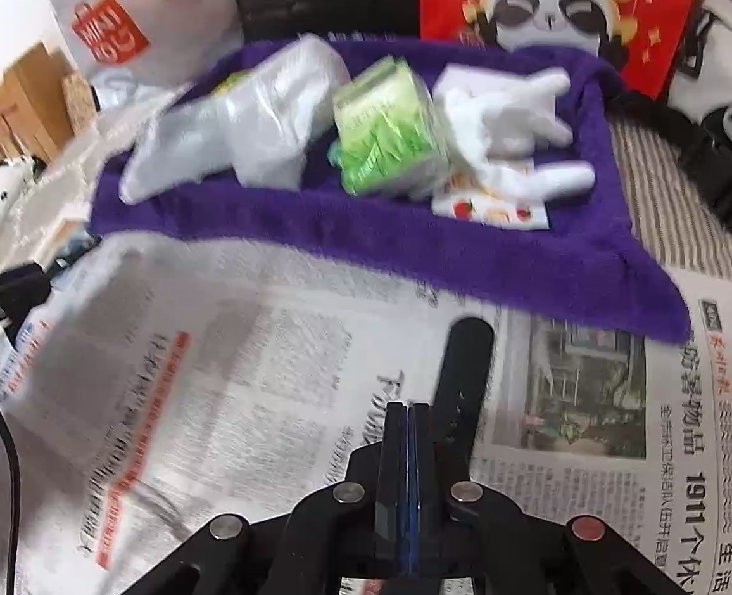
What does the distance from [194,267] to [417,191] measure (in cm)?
13.5

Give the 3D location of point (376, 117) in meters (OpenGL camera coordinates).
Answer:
(0.004, 0.097, -0.194)

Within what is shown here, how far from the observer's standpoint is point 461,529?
0.072 meters

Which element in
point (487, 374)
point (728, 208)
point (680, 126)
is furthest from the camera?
point (680, 126)

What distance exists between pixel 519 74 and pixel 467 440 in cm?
27.0

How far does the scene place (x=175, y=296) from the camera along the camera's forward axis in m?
0.205

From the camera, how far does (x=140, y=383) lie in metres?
0.178

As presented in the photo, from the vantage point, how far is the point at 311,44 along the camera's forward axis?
25.9 cm

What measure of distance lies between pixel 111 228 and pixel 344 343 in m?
0.210

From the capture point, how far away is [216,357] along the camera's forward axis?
180 mm

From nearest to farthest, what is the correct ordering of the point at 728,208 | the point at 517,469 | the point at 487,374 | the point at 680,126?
the point at 517,469 < the point at 487,374 < the point at 728,208 < the point at 680,126

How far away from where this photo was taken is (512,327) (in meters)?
0.167

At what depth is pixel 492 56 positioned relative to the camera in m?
0.256

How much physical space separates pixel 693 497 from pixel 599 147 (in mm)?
194

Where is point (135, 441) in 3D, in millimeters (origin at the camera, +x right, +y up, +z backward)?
(-117, -70, -161)

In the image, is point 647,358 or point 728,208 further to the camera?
point 728,208

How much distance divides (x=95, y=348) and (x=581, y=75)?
14.85 inches

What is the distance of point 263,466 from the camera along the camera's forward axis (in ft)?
0.490

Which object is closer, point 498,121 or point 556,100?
point 498,121

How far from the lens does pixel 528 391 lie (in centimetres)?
15.1

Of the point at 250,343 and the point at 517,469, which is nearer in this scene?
the point at 517,469

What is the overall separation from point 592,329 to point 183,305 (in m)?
0.212

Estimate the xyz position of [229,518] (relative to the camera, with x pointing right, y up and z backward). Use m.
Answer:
(-0.031, -0.047, -0.071)
